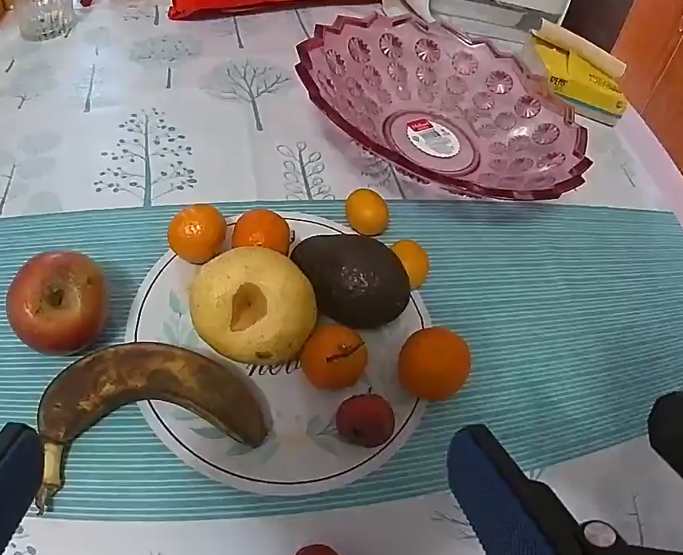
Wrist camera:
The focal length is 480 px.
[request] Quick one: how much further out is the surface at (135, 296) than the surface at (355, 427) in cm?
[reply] 4.0 centimetres
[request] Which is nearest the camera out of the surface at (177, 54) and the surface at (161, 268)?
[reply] The surface at (161, 268)
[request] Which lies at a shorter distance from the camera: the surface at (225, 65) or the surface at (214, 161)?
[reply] The surface at (214, 161)
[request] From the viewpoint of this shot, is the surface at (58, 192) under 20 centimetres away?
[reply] No
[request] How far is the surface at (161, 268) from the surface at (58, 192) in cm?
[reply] 12.2 centimetres
